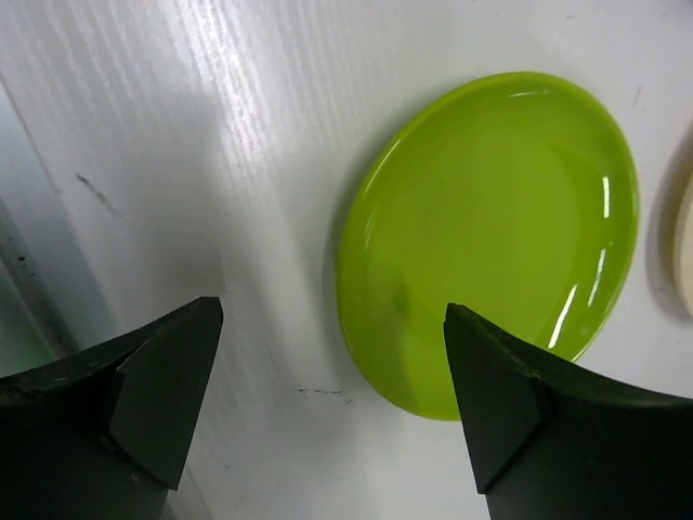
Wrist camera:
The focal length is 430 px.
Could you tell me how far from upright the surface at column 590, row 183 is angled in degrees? 71
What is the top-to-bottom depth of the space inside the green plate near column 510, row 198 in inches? 0.5
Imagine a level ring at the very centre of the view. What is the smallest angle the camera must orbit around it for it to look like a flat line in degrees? 64
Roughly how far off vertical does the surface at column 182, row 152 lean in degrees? 90
